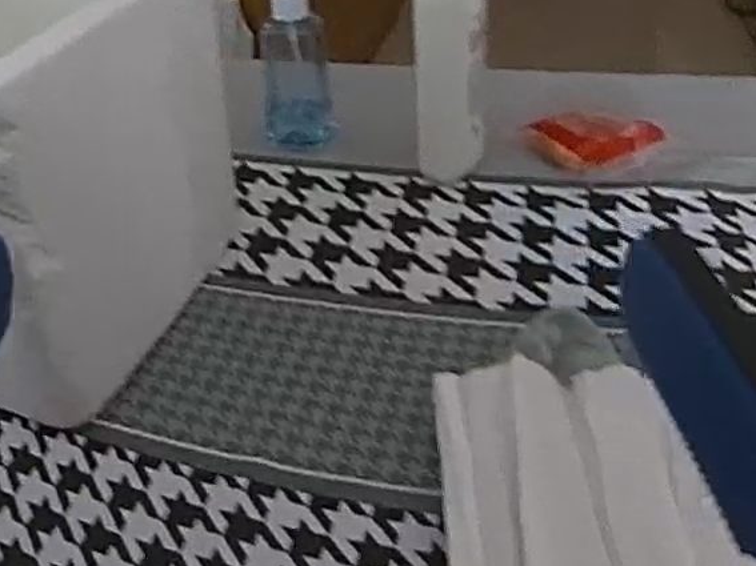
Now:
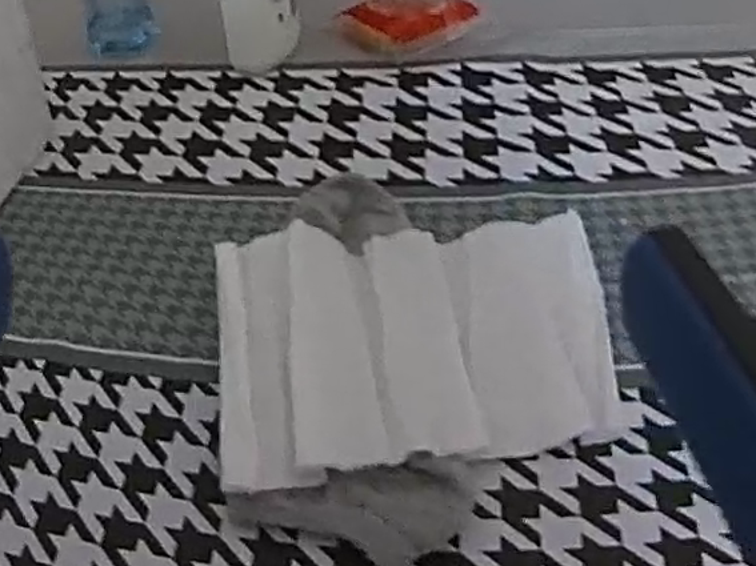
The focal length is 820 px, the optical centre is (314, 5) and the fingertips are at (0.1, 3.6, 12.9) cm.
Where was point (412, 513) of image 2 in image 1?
out of view
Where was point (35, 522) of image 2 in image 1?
out of view
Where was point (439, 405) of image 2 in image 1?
[656, 544]
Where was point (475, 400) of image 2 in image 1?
[686, 538]
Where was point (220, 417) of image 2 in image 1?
[446, 551]
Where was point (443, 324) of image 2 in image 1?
[653, 462]
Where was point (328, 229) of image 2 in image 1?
[542, 362]
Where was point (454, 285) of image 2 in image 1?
[660, 423]
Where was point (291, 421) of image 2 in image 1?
[523, 560]
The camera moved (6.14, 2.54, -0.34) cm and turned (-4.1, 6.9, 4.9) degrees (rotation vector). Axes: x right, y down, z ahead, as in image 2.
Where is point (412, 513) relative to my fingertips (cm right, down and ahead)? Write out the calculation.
Match in image 1: out of view, so can't triangulate
Depth by eye ≈ 20.4 cm
Right of the camera ≈ 2.9 cm
Down from the camera ≈ 14.8 cm
Offset = (right, down, depth) − fingertips = (2.9, 14.8, 20.4) − (0.1, 3.6, 12.9) = (2.8, 11.2, 7.5) cm
Between the fingers? no
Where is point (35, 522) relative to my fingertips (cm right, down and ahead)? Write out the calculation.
Match in image 1: out of view, so can't triangulate
Depth by eye ≈ 22.0 cm
Right of the camera ≈ -9.2 cm
Down from the camera ≈ 17.1 cm
Offset = (right, down, depth) − fingertips = (-9.2, 17.1, 22.0) − (0.1, 3.6, 12.9) = (-9.3, 13.5, 9.1) cm
Between the fingers? no
